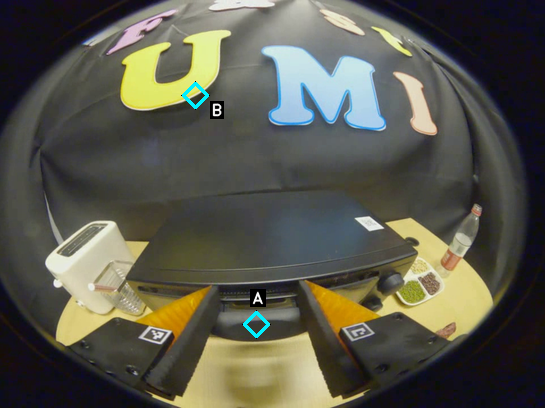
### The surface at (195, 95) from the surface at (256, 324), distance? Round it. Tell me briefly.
About 50 centimetres apart.

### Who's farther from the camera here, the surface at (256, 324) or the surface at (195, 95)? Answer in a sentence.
The surface at (195, 95) is further away.

